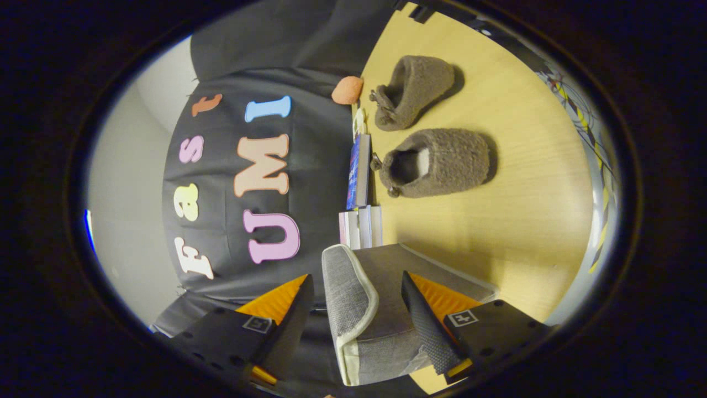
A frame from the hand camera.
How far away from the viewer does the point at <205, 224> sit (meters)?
0.785 meters

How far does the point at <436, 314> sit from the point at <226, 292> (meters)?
1.298 meters

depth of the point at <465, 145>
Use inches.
5.3 inches

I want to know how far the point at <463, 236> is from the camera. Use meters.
0.209 meters

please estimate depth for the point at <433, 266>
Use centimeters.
25.0 centimeters

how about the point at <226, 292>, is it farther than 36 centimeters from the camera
yes

